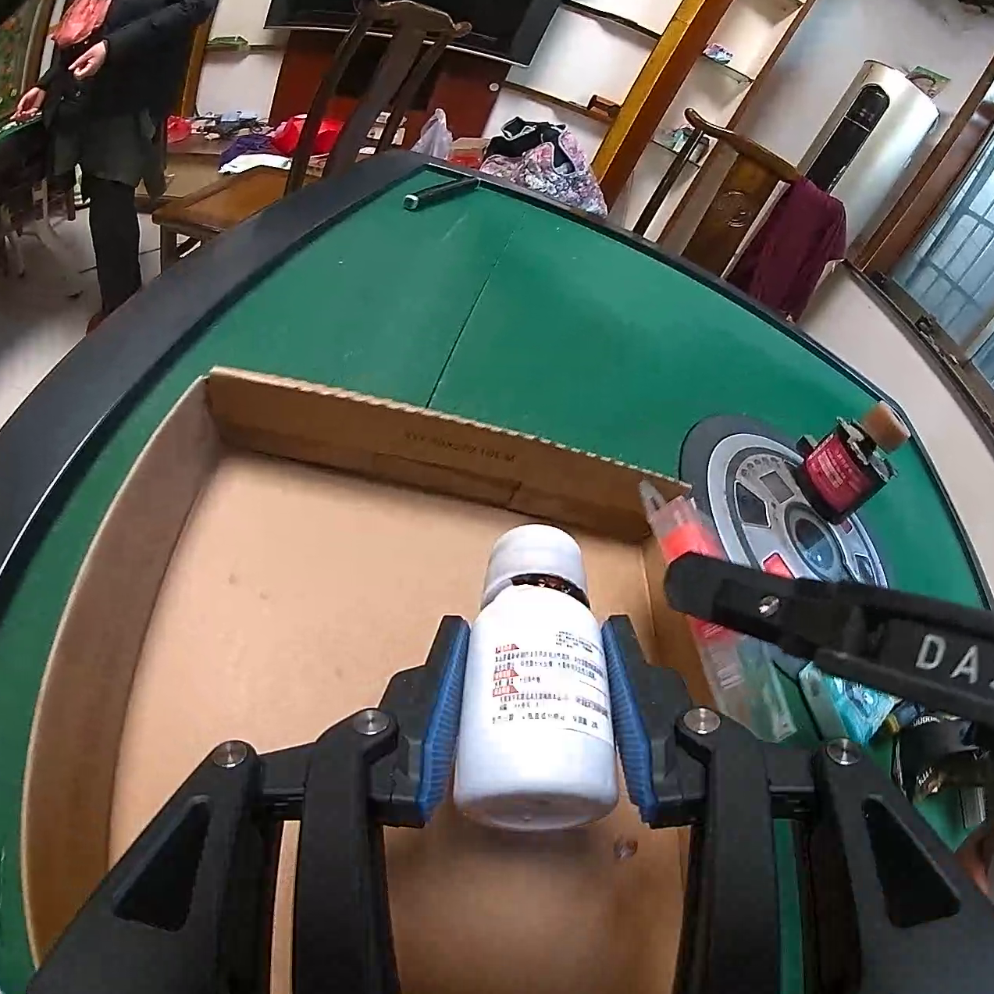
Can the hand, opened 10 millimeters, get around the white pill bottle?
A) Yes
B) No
B
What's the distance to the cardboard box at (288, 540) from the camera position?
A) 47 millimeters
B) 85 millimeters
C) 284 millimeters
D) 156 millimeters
D
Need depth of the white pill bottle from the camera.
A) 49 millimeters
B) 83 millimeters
B
